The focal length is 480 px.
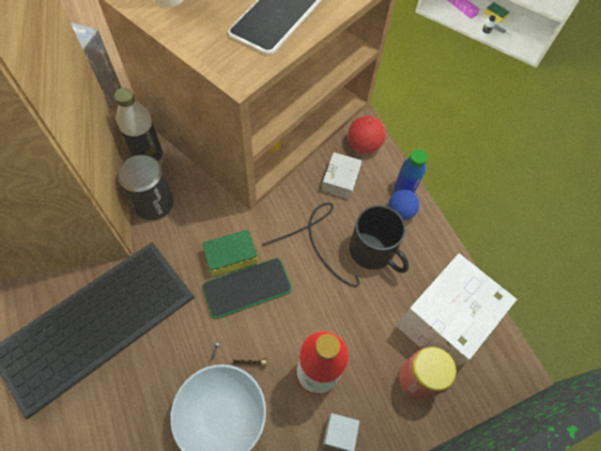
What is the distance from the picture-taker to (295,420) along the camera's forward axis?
29.03 inches

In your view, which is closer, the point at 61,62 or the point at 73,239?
the point at 61,62

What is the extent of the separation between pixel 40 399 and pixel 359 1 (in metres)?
0.779

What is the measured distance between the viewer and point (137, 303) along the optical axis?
797 mm

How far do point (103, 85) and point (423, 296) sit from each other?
733mm

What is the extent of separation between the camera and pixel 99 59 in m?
0.916

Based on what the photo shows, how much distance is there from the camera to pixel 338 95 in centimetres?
102.1

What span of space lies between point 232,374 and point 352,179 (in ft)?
1.341

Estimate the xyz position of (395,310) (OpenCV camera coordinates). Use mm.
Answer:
(164, 146, 824)

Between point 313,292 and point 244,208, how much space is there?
209 mm

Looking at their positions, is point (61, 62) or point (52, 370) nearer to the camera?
point (61, 62)

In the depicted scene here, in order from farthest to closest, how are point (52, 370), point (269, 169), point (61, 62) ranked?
point (269, 169), point (52, 370), point (61, 62)

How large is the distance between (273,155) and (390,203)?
9.69 inches

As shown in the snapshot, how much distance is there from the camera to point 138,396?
2.442 ft

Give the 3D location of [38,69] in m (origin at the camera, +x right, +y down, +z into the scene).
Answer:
(-0.297, -0.176, 0.542)

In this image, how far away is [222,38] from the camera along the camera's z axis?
69.4 cm

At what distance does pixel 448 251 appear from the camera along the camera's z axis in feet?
2.888

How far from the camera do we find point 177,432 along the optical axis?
2.252 feet

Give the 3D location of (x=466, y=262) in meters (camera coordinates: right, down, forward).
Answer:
(0.264, 0.059, 0.762)

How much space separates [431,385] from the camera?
678 millimetres

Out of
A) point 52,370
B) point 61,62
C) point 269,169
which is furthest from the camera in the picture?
point 269,169

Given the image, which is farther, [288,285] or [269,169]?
[269,169]

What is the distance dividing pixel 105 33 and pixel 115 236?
582mm
